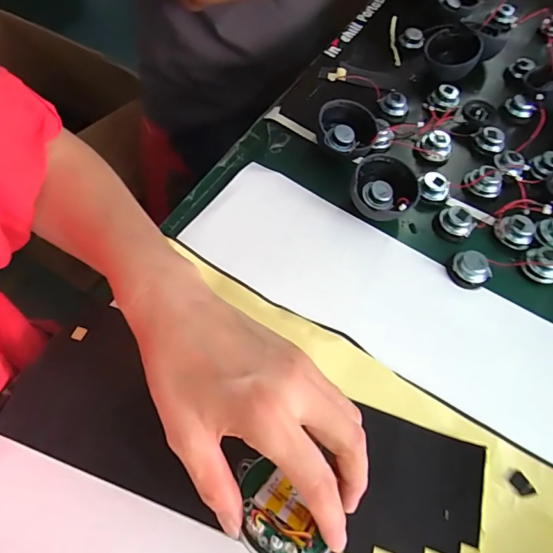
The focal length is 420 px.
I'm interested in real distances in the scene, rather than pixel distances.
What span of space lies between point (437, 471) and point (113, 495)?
0.214 metres

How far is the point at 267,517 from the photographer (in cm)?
22.2

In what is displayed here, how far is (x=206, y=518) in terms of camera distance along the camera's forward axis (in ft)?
0.862

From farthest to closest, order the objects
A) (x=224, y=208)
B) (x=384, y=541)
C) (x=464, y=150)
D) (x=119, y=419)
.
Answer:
1. (x=464, y=150)
2. (x=224, y=208)
3. (x=119, y=419)
4. (x=384, y=541)

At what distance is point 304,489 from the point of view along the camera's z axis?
0.198m

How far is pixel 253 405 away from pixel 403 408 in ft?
0.517

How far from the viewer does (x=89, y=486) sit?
268mm

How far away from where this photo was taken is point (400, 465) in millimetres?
287

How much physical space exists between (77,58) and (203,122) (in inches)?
27.20

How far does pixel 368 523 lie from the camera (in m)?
0.268

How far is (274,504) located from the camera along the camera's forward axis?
0.743 ft

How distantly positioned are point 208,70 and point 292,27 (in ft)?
0.496

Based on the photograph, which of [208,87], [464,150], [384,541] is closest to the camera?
[384,541]

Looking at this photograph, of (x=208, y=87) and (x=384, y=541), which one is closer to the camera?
(x=384, y=541)

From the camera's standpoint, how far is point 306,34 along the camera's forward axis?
679 millimetres

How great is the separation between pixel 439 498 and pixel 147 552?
18.9 cm

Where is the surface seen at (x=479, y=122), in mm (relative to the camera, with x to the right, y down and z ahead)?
(222, -168, 460)

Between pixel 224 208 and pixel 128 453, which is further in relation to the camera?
pixel 224 208

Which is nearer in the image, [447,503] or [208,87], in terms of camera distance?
[447,503]

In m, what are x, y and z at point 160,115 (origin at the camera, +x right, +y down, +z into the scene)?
(-0.184, -0.255, 0.663)

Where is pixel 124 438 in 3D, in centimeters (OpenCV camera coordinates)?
(-10.3, 11.0, 28.5)

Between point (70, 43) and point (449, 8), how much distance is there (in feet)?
3.149

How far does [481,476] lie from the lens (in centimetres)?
27.9
